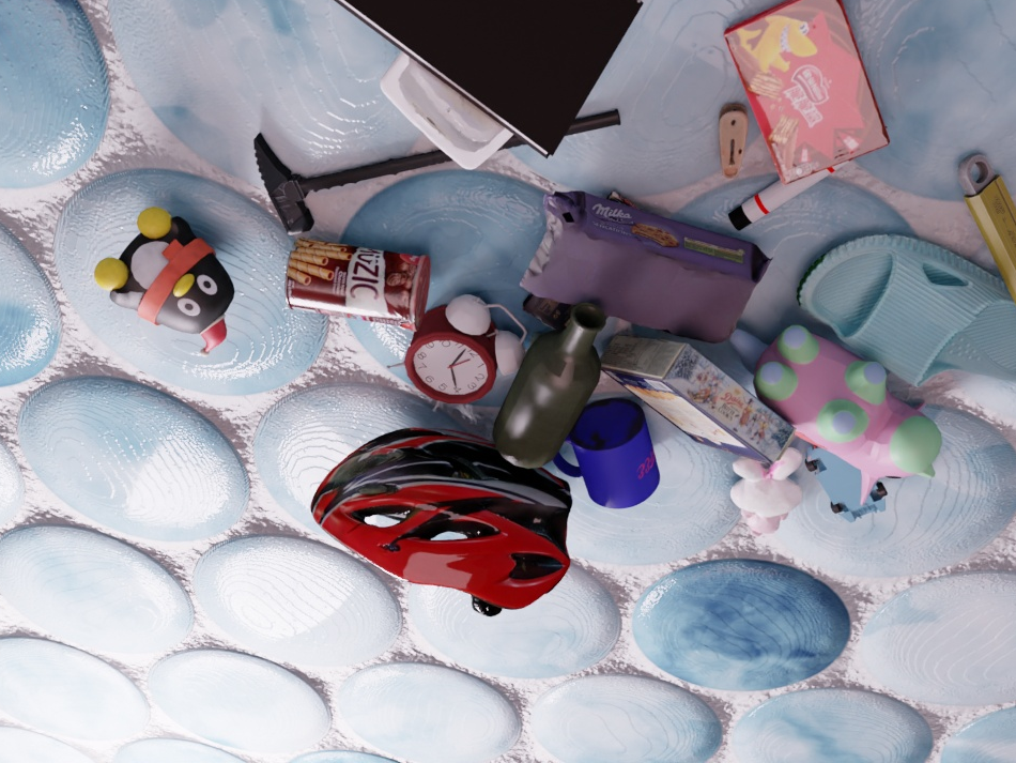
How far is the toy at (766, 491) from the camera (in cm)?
105.5
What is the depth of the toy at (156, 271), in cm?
91.6
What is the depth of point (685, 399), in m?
0.901
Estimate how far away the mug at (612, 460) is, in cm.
101.8
